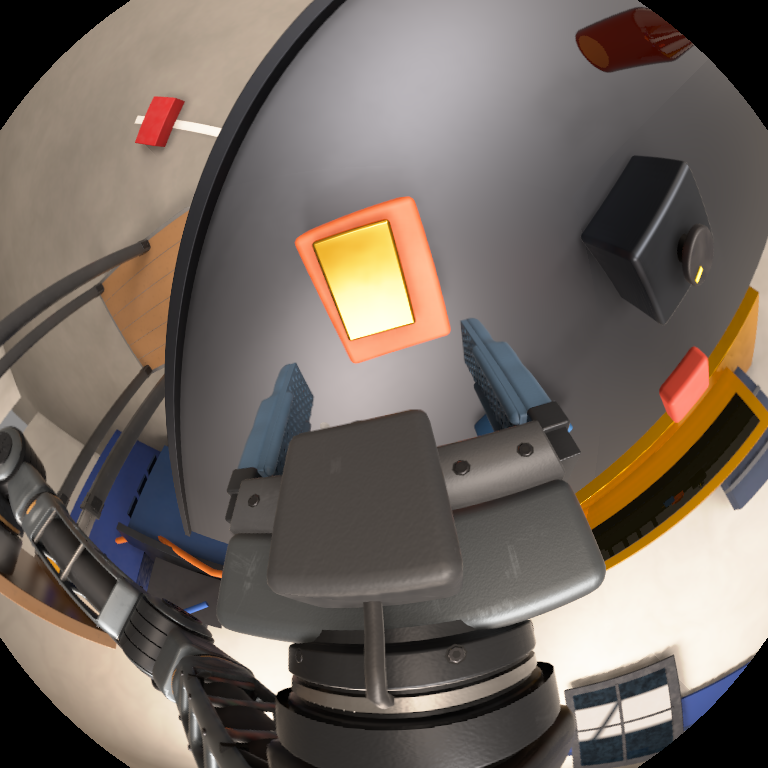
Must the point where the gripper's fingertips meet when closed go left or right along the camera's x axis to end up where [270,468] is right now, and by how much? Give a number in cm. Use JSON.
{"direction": "left", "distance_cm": 4.2}

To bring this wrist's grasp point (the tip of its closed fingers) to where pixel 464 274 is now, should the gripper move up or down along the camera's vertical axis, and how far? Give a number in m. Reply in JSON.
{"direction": "up", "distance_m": 0.099}

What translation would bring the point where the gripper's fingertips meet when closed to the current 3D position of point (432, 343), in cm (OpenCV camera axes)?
(5.7, -3.3, 15.3)

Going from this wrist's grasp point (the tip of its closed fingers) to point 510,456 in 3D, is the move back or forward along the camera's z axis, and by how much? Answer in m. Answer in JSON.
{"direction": "back", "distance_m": 0.093}

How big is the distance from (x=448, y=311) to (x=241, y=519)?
0.273 m

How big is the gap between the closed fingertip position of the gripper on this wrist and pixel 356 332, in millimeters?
80

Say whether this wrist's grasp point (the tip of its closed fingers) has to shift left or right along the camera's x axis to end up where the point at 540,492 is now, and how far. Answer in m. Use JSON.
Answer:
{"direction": "right", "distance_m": 0.038}

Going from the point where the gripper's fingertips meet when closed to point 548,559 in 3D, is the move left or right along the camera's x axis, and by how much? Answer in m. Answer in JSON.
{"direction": "right", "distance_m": 0.035}

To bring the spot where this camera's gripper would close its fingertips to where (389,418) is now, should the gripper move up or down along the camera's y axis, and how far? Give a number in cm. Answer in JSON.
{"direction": "down", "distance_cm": 2.0}

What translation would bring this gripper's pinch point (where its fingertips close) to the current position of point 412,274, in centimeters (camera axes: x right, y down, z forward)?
(2.4, -7.5, 5.4)

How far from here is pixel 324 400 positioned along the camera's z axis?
1.158ft

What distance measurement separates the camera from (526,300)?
11.05 inches

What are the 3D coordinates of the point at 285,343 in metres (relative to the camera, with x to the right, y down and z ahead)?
(-0.111, -0.046, 0.298)

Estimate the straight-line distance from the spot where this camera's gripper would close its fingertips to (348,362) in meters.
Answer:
0.167

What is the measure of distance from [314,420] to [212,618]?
1751 millimetres

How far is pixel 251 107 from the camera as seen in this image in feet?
0.422

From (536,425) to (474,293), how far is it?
0.239 meters

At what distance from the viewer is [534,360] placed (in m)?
0.334

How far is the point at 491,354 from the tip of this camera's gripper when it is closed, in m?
0.065

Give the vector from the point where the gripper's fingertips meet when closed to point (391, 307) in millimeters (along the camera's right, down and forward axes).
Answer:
(7, -48, 59)
